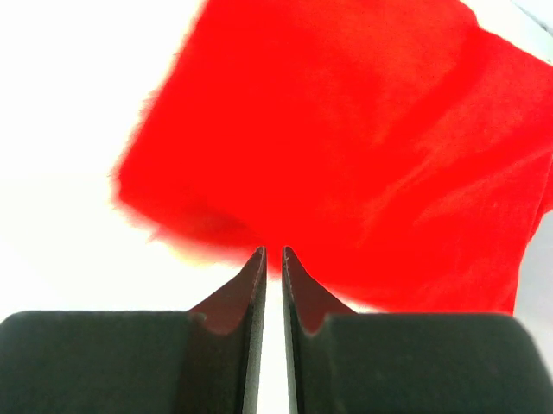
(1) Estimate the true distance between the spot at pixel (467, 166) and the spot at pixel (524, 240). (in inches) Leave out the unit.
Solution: 2.8
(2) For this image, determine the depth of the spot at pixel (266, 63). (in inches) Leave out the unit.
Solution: 8.2
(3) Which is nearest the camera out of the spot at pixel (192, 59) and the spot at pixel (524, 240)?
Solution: spot at pixel (192, 59)
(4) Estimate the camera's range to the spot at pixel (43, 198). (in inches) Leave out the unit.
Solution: 7.8
